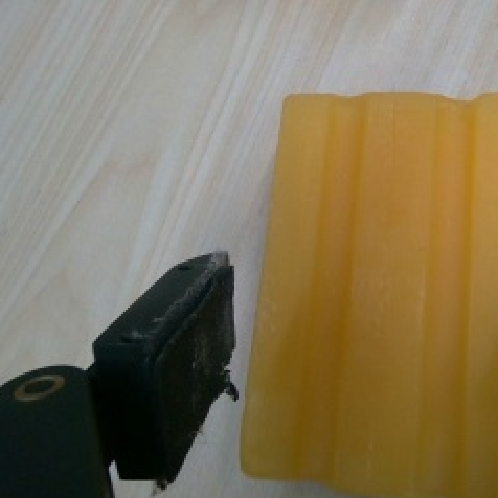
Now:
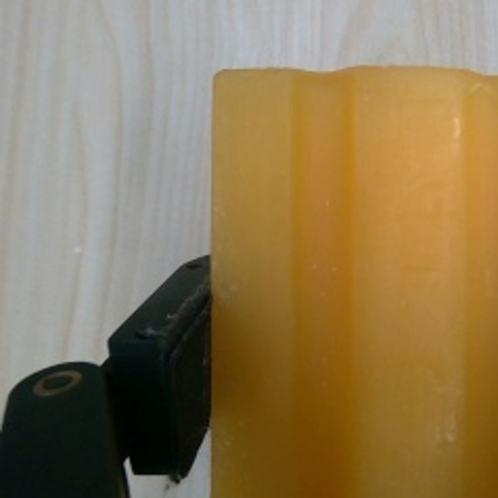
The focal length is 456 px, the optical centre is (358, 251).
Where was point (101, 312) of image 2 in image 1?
out of view
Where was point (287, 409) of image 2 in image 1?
out of view
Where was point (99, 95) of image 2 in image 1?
out of view
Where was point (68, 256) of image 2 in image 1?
out of view
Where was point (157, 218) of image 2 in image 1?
out of view
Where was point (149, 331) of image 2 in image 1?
on the gripper
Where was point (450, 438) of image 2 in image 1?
out of view
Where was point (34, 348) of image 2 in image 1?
out of view
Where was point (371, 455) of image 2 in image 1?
out of view
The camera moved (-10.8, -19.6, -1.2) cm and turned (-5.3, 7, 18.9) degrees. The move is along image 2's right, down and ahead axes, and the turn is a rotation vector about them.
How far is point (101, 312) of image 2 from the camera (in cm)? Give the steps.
In image 1: out of view, so can't triangulate
Depth ≈ 19.0 cm
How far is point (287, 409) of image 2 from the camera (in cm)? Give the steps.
In image 1: out of view, so can't triangulate
Depth ≈ 7.7 cm
